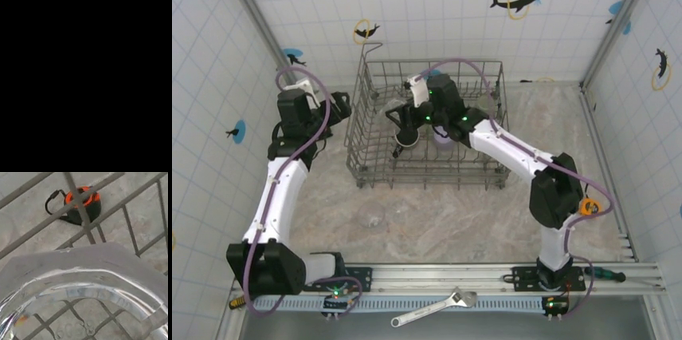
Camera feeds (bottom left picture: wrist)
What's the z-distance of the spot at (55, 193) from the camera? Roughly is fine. That's 20 in.
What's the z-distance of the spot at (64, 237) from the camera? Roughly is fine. That's 19 in.
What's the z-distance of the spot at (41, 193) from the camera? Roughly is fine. That's 22 in.
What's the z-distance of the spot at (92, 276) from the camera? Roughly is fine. That's 4 in.
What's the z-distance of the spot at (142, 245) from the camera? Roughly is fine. That's 17 in.
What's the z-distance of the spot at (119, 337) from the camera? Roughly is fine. That's 15 in.
